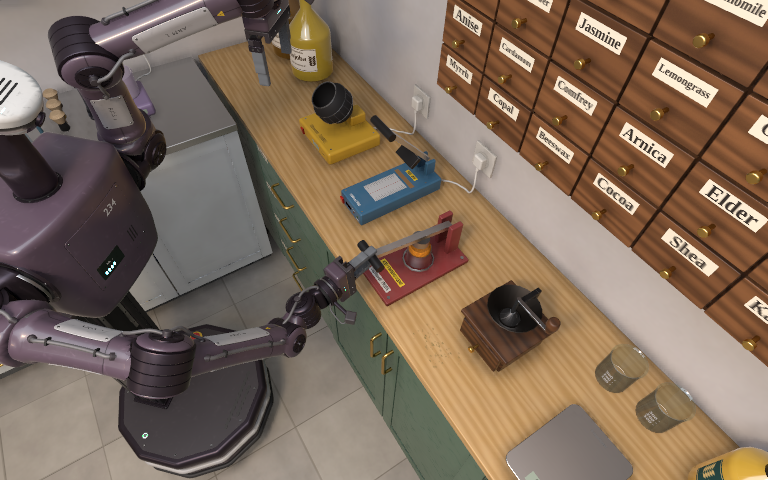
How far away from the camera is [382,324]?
117.6cm

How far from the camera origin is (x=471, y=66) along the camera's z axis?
36.99 inches

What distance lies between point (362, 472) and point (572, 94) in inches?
61.02

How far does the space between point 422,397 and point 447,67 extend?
2.651 ft

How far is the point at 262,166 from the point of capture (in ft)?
5.726

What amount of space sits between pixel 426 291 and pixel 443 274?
6.8 centimetres

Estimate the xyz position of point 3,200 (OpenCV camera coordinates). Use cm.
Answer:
(-66.5, -6.9, 80.5)

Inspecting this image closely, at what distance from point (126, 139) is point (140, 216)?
0.169m

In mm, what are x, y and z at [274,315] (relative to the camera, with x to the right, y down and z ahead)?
(-510, 352, 2146)

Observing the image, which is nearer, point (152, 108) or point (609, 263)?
point (609, 263)

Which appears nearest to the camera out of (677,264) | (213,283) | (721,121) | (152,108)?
(721,121)

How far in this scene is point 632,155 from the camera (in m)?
0.706

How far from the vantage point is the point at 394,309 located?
1.185m

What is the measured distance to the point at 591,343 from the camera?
113.9cm

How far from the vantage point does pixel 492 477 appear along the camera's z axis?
95.2 cm

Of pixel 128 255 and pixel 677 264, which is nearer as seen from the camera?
pixel 677 264

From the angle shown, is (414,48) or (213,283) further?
(213,283)

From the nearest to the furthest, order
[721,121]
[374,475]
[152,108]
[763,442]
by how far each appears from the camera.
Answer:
[721,121], [763,442], [152,108], [374,475]

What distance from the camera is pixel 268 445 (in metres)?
1.801

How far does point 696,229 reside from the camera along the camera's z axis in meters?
0.667

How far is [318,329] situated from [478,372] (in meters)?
1.150

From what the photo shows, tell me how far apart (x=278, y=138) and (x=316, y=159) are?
0.172 m

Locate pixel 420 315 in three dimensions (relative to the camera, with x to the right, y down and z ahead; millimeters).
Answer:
(93, 193, 1176)
